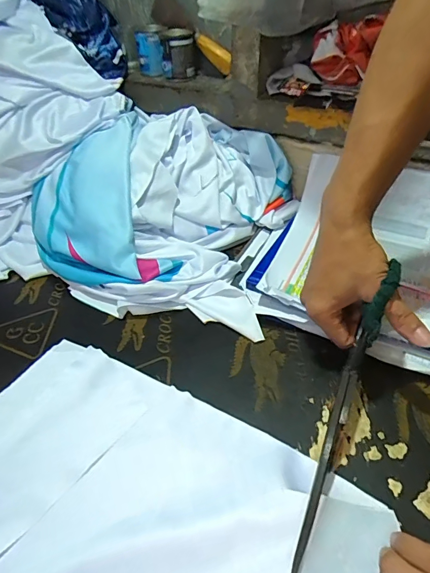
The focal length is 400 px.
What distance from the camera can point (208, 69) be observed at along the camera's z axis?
2.073 feet

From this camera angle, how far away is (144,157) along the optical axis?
0.558 metres

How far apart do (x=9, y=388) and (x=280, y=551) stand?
0.972 ft

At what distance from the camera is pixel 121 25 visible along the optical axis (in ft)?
2.193

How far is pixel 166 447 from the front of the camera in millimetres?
357

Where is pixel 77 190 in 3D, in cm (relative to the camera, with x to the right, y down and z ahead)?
(-19.0, -13.3, 55.2)

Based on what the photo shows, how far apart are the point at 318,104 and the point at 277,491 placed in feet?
1.553

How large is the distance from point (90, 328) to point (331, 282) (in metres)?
0.282

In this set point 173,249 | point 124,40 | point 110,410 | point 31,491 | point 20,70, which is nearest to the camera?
point 31,491

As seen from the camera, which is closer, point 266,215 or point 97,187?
point 97,187

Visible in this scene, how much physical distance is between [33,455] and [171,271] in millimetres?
251

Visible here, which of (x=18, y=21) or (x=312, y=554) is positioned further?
(x=18, y=21)

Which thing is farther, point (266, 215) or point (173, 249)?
point (266, 215)

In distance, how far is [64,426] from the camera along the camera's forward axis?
0.370 metres

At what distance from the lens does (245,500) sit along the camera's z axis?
31.5cm

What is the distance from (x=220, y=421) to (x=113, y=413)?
10.3 cm

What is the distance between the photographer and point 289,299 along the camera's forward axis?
0.457 meters

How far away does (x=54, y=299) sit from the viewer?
512 mm

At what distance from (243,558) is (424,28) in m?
0.411

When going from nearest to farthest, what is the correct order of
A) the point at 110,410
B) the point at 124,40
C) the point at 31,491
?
the point at 31,491 → the point at 110,410 → the point at 124,40

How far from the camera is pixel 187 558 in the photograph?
0.289 metres

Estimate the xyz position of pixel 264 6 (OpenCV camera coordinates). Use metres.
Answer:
(0.059, -0.335, 0.477)

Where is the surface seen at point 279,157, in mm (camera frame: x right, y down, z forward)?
(96, -190, 588)
